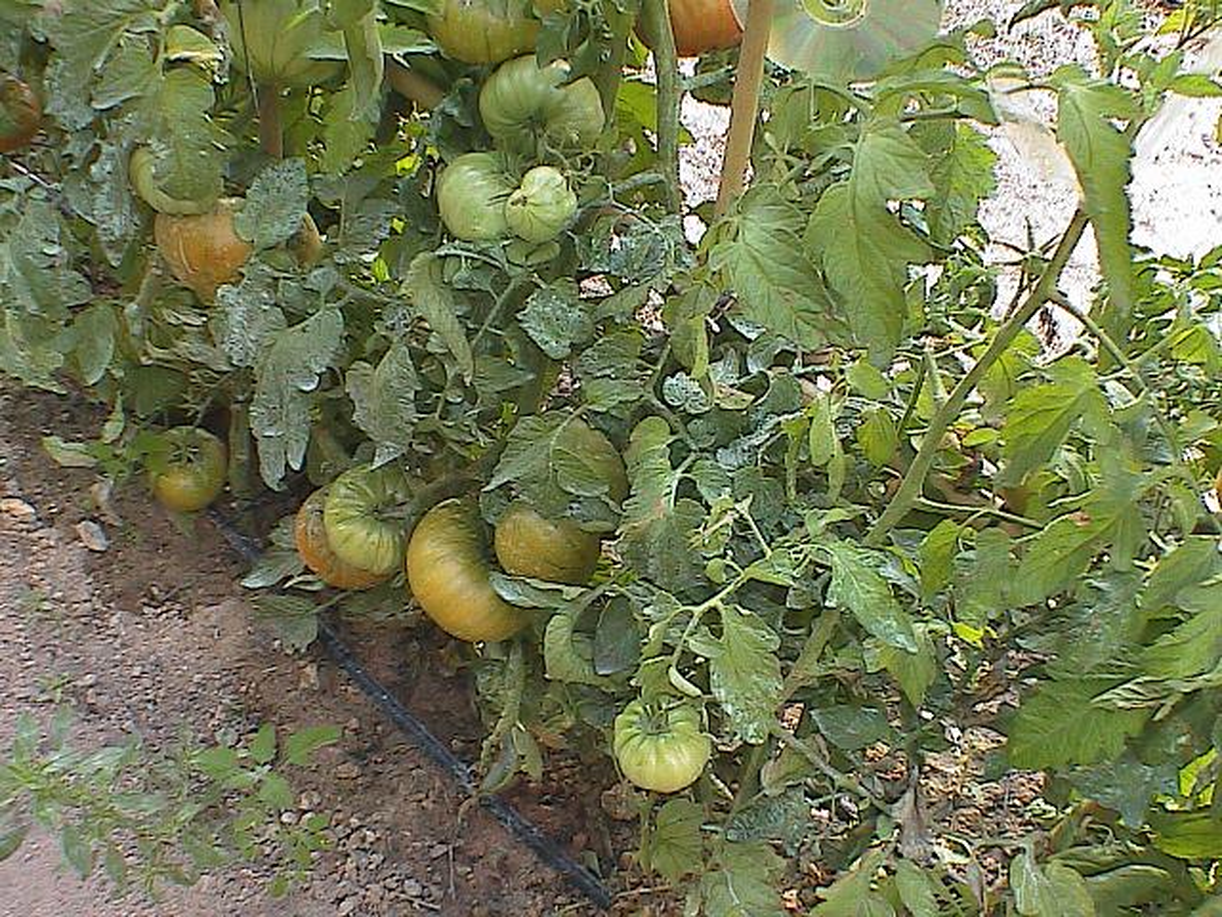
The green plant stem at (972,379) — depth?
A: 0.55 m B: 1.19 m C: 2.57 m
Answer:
B
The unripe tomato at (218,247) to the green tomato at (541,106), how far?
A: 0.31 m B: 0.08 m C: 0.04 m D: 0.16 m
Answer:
A
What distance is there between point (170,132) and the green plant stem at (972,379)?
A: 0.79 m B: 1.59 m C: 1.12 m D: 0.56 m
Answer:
D
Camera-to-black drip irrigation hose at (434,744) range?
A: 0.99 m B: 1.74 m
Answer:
B
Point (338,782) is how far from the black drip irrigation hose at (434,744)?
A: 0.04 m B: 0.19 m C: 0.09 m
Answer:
C
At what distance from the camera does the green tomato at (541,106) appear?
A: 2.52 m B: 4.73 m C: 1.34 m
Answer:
C
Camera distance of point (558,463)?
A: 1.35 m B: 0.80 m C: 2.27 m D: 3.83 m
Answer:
A
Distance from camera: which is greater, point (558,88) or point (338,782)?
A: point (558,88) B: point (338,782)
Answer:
B
